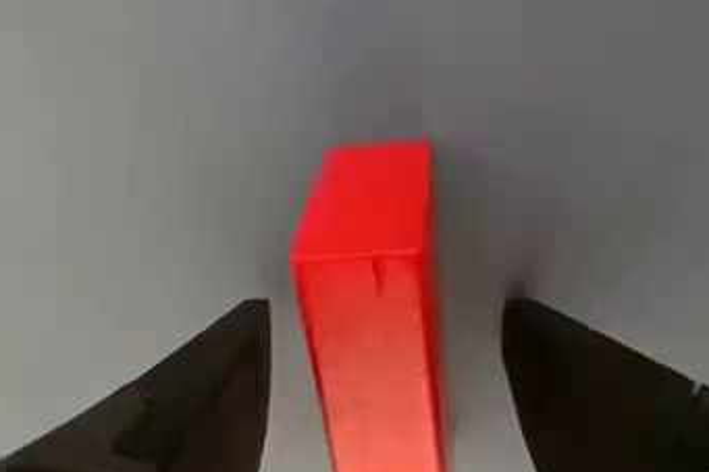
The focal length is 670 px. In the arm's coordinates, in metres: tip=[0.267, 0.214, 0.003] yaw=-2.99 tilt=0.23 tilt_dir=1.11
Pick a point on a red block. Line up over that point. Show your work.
Red block: at (373, 350)
Spot straight below the gripper: (390, 323)
Offset right in the picture ≈ -0.002 m
Offset up in the picture ≈ 0.014 m (as if seen from straight overhead; perspective puts the point's pixel below the landing spot)
Picture right, in the arm's axes = (cos(yaw), sin(yaw)) = (cos(-2.99), sin(-2.99)) = (-0.989, -0.151)
Picture up, in the arm's axes = (-sin(yaw), cos(yaw)) = (0.151, -0.989)
Move = offset right × picture right + offset up × picture up = -0.002 × (-0.989, -0.151) + 0.014 × (0.151, -0.989) = (0.004, -0.014) m
New position = tip + move = (0.267, 0.214) + (0.004, -0.014) = (0.271, 0.200) m
Distance to move = √(0.004² + (-0.014)²) = 0.015 m
Lined up before moving (within 0.02 m)? 0.015 < 0.02, so yes
